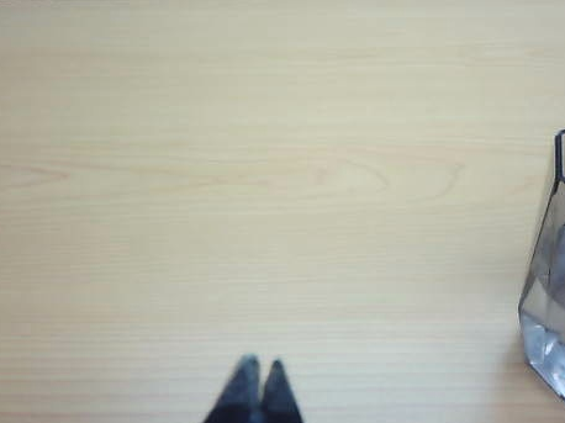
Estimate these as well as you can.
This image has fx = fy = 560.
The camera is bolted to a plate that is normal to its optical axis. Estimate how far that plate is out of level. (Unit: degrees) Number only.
51
